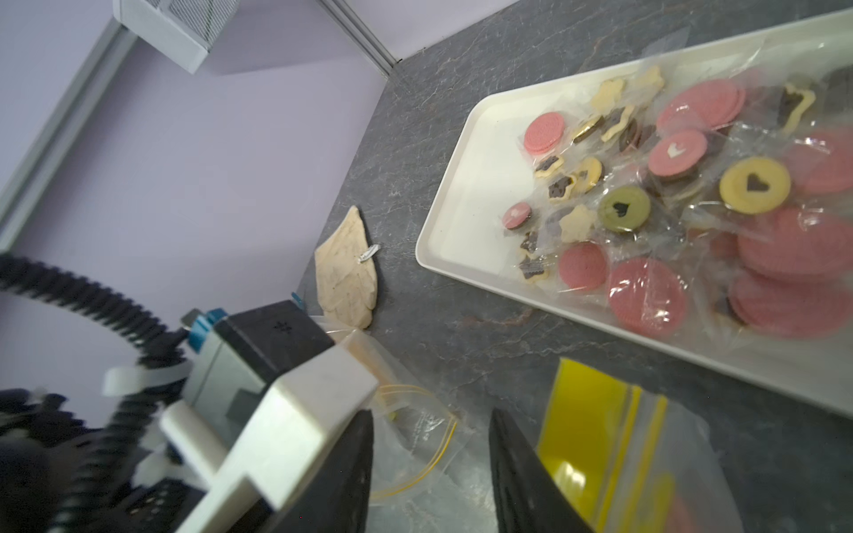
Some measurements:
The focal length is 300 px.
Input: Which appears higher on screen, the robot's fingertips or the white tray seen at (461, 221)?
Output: The white tray seen at (461, 221) is higher in the image.
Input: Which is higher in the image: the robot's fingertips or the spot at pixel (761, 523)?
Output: In the image, the robot's fingertips appear higher than the spot at pixel (761, 523).
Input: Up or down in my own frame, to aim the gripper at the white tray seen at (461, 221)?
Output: Go down.
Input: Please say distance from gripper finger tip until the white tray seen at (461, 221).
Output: Close to 29.0 cm.
